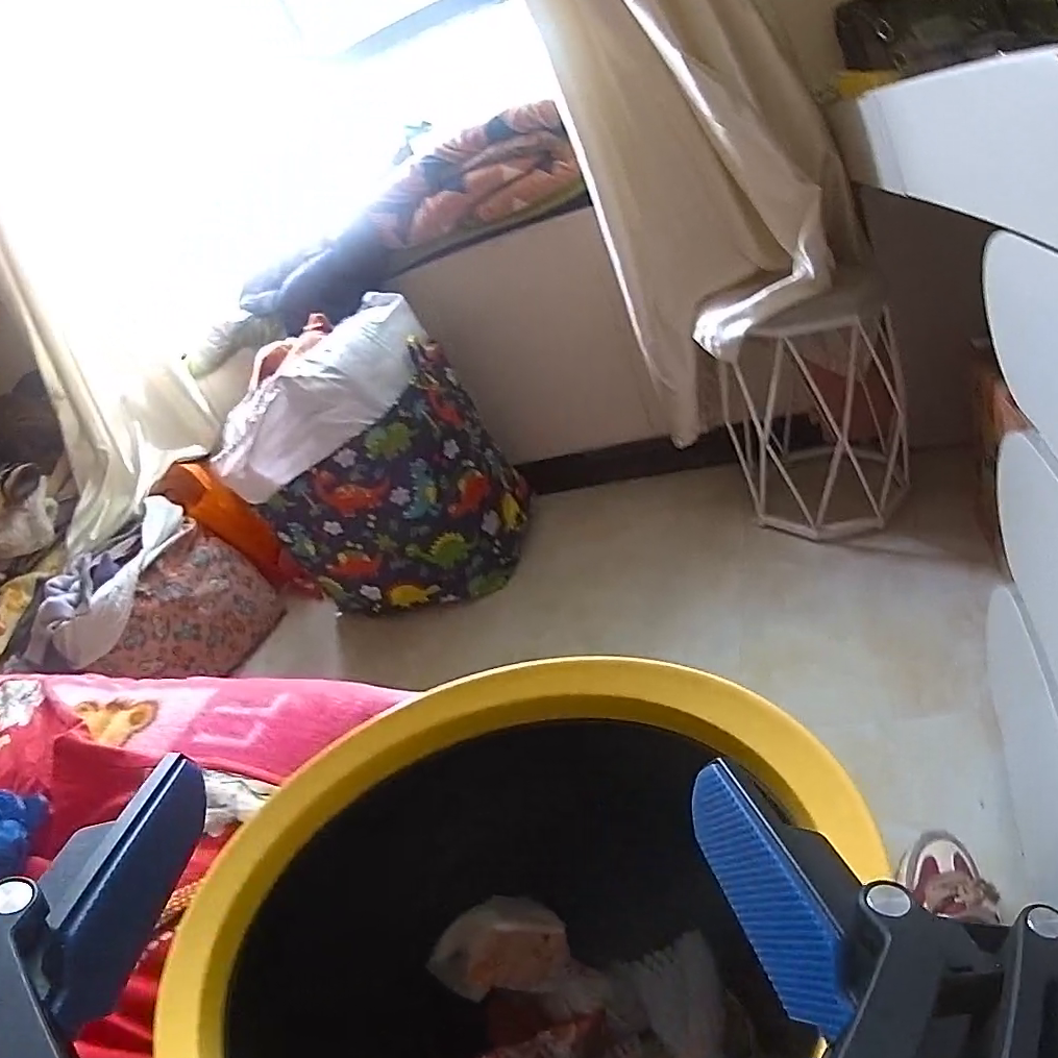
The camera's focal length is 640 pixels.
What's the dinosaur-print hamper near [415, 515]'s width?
about 48.3 cm

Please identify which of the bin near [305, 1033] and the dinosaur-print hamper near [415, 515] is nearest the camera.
the bin

